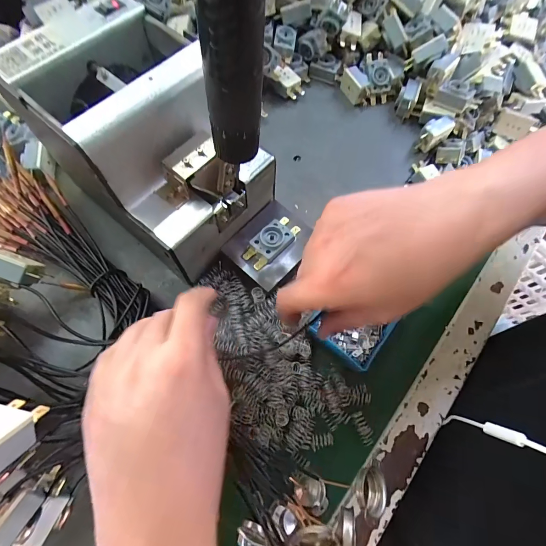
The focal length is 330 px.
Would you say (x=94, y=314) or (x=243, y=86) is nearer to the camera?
(x=243, y=86)

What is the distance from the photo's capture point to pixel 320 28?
1.317ft

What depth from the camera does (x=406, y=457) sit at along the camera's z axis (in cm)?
30.2

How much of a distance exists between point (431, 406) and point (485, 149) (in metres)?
0.33

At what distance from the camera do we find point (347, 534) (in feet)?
0.64

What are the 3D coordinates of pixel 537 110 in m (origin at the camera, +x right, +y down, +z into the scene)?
(0.353, -0.217, 0.433)

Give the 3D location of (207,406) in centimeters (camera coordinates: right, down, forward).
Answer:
(-3.5, 7.2, 17.4)

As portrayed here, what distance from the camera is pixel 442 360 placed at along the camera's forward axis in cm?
33.6

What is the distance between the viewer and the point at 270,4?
397 millimetres

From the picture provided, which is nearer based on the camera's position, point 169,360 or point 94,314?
point 169,360

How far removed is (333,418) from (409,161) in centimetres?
30.3

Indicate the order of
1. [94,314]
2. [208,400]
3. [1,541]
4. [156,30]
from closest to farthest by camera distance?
[208,400] < [1,541] < [156,30] < [94,314]

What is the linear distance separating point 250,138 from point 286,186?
0.527 ft

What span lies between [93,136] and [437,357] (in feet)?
1.18

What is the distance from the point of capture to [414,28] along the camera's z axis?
397mm

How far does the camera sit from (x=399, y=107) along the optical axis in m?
0.40

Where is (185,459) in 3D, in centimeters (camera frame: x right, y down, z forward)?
(-4.3, 9.1, 15.8)

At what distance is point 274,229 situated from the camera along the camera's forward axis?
312 mm

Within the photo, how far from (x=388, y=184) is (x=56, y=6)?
0.43m

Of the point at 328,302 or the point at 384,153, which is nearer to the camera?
the point at 328,302

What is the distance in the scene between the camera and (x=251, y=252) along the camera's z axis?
31.5 centimetres

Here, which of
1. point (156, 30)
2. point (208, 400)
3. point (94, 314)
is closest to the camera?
point (208, 400)

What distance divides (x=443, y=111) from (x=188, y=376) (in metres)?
0.41
